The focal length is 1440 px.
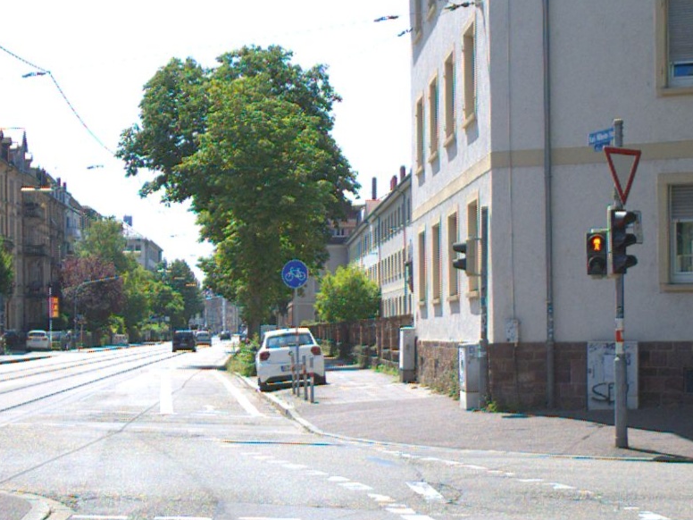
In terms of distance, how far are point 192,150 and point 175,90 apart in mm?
4775

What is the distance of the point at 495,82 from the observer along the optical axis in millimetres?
24416

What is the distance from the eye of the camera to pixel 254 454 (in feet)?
59.2

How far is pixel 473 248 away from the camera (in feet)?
80.1

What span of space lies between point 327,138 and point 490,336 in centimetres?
4215

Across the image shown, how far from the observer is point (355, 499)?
1321 cm

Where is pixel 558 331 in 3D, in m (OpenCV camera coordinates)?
(3.50, 1.13, 24.06)

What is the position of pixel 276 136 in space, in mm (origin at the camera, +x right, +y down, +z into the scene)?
(-2581, -4316, 52974)

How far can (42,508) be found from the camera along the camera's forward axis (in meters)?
11.7

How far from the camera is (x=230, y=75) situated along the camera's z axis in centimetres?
6359

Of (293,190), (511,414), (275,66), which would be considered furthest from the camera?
(275,66)

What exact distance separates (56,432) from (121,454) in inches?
151

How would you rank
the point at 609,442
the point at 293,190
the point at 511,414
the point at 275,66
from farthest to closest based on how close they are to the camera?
1. the point at 275,66
2. the point at 293,190
3. the point at 511,414
4. the point at 609,442

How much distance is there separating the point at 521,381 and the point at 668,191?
3757 mm

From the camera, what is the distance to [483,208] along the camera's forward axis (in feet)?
80.4

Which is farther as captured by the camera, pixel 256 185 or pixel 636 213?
pixel 256 185

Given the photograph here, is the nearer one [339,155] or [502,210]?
[502,210]

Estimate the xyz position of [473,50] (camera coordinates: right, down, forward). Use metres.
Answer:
(2.23, -3.51, 25.80)

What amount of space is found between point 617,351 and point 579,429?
7.96ft

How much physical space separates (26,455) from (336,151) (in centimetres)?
4898

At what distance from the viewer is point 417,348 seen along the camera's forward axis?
3524 centimetres

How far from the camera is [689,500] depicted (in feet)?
43.4

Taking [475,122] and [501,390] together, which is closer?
[501,390]
